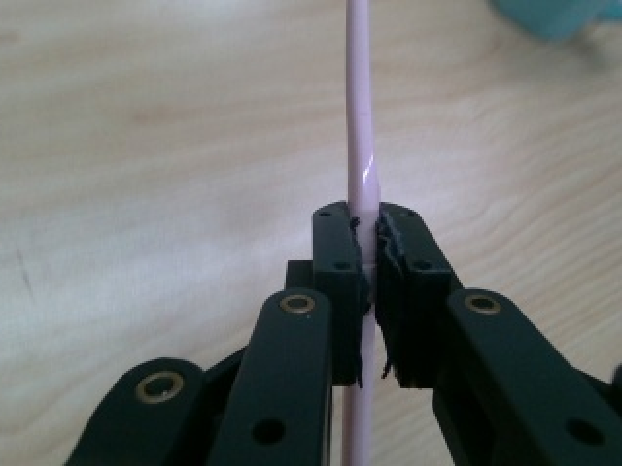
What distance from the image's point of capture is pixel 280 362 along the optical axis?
6.1 cm

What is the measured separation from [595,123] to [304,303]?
255 mm

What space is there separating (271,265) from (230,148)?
0.056 meters

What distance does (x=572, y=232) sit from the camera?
0.716 feet

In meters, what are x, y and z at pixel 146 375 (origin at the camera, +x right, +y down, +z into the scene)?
(-0.024, 0.021, 0.062)

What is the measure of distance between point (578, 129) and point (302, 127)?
0.167 meters

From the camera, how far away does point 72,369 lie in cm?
14.8

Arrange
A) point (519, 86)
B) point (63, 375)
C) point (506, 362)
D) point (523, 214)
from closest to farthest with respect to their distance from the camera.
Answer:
point (506, 362)
point (63, 375)
point (523, 214)
point (519, 86)

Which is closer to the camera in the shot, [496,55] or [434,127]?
[434,127]

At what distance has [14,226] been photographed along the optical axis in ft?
0.521

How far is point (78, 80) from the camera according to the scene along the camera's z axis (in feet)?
0.597

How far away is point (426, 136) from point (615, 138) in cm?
12.8

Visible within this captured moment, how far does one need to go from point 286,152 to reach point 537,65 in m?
0.170

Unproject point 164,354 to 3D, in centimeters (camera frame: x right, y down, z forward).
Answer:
(-5.4, 4.5, 15.6)

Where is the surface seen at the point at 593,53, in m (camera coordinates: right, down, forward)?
(0.183, -0.116, 0.266)

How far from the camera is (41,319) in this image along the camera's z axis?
15.1cm

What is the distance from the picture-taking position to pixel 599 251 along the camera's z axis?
219mm

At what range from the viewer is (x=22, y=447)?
13.8cm

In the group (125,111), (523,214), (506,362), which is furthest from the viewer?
(523,214)

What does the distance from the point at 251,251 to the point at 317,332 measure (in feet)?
0.370

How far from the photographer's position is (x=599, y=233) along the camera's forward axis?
223 millimetres

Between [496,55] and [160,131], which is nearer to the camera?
[160,131]

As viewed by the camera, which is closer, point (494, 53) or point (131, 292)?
point (131, 292)
